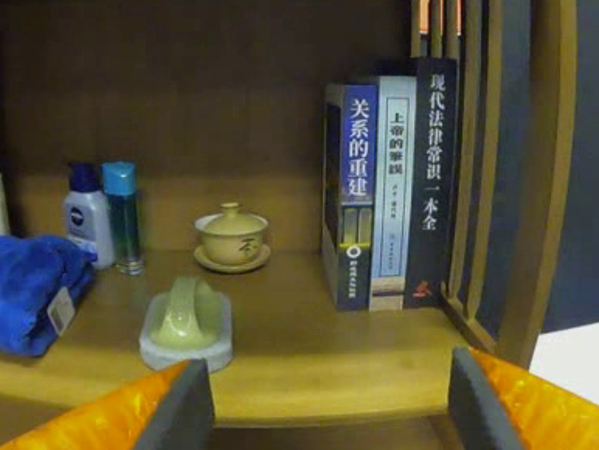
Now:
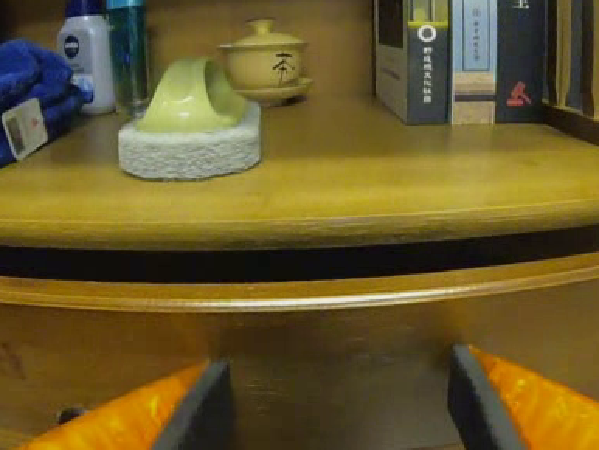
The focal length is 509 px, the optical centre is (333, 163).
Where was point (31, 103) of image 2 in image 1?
[62, 291]
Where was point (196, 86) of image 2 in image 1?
[188, 310]
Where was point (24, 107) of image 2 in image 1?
[58, 297]
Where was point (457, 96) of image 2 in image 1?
[374, 293]
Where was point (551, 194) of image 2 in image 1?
[412, 399]
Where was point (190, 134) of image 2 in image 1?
[187, 351]
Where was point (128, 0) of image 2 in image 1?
[123, 189]
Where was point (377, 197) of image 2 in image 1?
[307, 401]
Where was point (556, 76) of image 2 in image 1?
[450, 279]
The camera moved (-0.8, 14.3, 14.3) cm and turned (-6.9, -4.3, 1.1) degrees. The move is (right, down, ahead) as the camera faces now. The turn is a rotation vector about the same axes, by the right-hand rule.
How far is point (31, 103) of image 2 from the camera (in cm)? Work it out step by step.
Same point in image 1: (62, 291)
Lens distortion: too large to triangulate
Depth ~ 32.1 cm
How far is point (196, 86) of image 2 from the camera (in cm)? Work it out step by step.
Same point in image 1: (188, 310)
Lens distortion: too large to triangulate
Depth ~ 26.5 cm
